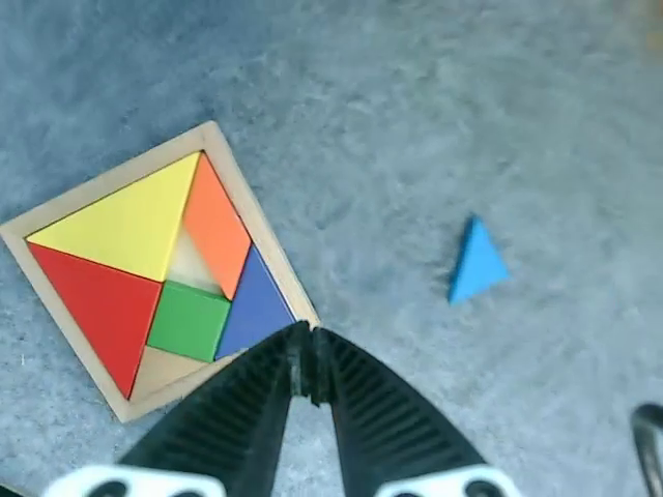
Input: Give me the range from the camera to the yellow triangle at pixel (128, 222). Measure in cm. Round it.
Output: 23 cm
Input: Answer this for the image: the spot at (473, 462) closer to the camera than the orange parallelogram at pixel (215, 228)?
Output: yes
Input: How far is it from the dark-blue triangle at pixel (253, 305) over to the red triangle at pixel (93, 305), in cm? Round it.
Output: 8 cm
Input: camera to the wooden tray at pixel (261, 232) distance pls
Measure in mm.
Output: 236 mm
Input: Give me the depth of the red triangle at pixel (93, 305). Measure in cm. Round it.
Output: 24 cm
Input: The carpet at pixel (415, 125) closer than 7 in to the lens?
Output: no
